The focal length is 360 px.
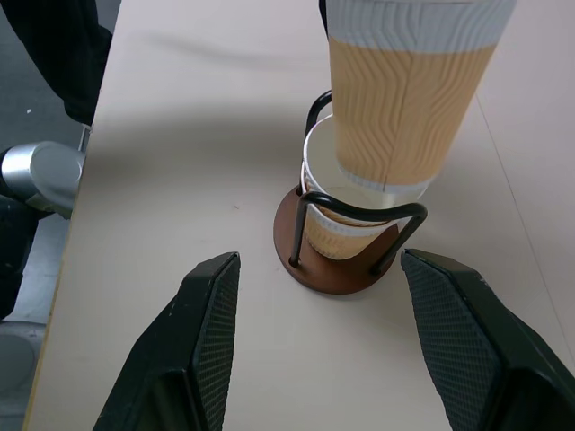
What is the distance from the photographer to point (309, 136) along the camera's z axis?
201 millimetres

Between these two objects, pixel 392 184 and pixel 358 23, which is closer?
pixel 358 23

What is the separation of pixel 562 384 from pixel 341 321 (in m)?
0.226

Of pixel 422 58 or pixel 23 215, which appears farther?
pixel 23 215

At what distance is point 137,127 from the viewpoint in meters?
0.343

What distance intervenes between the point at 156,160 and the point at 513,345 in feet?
1.039

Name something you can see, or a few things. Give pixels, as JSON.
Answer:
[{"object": "seated cup", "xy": [342, 221]}]

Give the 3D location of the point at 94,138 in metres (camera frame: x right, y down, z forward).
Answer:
(-0.178, -0.074, 0.335)

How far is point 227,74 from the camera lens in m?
0.383

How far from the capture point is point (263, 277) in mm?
285

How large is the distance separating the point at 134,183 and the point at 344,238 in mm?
199

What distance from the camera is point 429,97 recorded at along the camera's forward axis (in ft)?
0.381

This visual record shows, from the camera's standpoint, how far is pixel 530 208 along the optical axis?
0.327 m

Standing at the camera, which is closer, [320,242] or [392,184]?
[392,184]

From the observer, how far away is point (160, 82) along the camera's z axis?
37.0 centimetres

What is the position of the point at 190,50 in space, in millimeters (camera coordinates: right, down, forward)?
(-103, -185, 394)

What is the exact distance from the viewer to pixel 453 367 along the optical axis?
0.074m

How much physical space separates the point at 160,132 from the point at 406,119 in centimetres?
27.4
